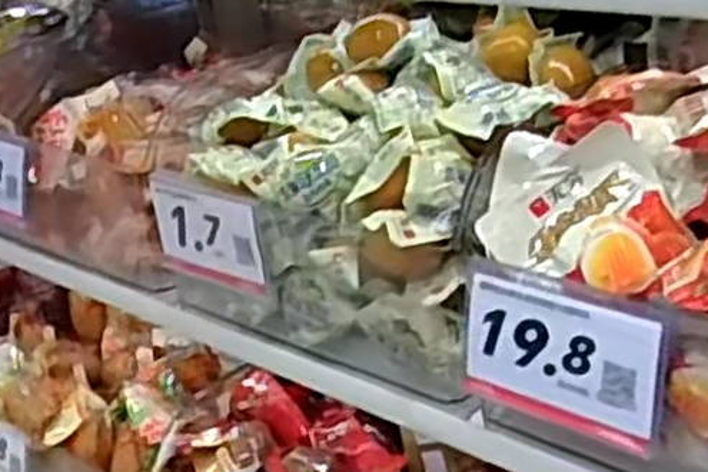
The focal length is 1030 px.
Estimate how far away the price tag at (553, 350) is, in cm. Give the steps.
Opposite edges: (467, 319), (661, 392)
Real span ≈ 9.8 cm
Span in pixels = sqrt((661 - 467)^2 + (392 - 319)^2) = 207 px
Distance = focal length * real span / span in pixels = 1030 * 9.8 / 207 = 48.8 cm
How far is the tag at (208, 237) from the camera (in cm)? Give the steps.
Opposite edges: (151, 177), (266, 285)
Real span ≈ 10.0 cm
Span in pixels = sqrt((266 - 151)^2 + (285 - 177)^2) = 158 px
Distance = focal length * real span / span in pixels = 1030 * 10.0 / 158 = 65.2 cm
